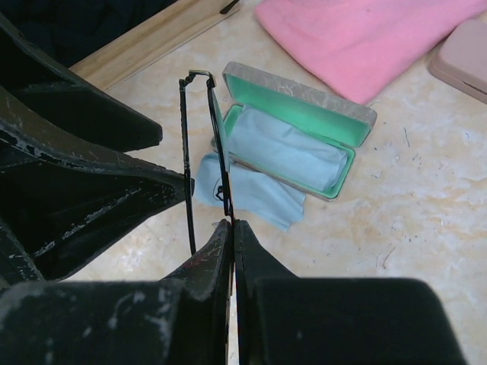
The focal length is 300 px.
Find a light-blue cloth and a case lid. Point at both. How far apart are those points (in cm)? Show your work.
Light-blue cloth: at (262, 140), depth ≈ 36.1 cm
Case lid: at (318, 113), depth ≈ 29.9 cm
Gap across the image ≈ 5.5 cm
Depth gap = 36.1 - 29.9 = 6.2 cm
Distance = √(gap across the image² + depth gap²) = √(5.5² + 6.2²) = 8.3 cm
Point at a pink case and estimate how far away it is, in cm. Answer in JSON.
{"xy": [459, 65], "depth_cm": 33.2}
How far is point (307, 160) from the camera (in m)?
0.349
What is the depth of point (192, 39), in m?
0.424
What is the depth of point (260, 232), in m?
0.341
